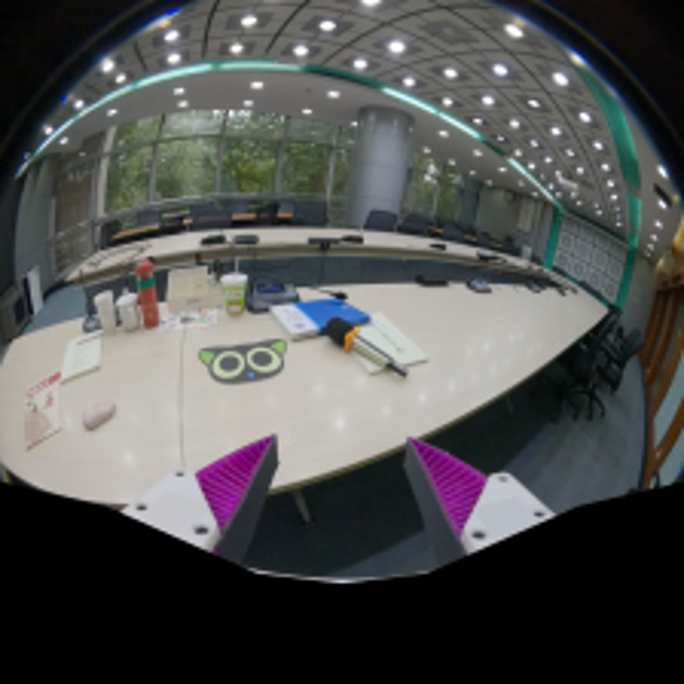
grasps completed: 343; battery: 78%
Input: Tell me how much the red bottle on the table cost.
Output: I can't tell the red bottle's price from a photo.
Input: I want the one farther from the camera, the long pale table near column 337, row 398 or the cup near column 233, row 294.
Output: cup
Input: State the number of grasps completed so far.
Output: 343 grasps
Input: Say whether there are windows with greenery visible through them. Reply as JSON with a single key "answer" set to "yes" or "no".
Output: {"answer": "yes"}
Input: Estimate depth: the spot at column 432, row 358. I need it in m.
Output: 0.794
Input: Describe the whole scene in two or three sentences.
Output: A wide fisheye view shows a large meeting room with long pale tables, dark chairs and many round ceiling lights. The nearest table holds papers, a drink cup, bottles, a flat cat-face item and a dark object with a yellow band. Two gripper fingers with purple ridged inner surfaces reach in from the bottom, and trees show through the windows at the back.
